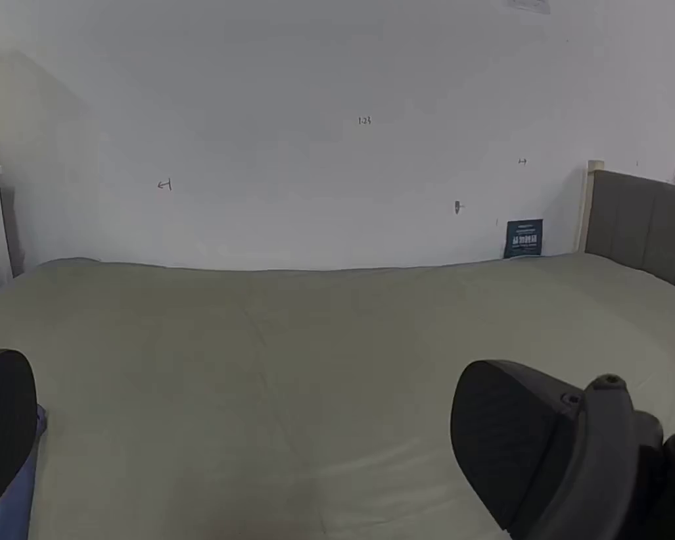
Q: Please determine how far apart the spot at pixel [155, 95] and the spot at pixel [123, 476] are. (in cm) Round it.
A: 103
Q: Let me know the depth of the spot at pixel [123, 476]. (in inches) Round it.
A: 15
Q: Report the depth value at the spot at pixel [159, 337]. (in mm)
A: 723
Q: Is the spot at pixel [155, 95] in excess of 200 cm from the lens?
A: no
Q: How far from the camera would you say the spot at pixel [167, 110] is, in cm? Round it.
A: 98
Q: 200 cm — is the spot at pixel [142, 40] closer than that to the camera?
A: yes
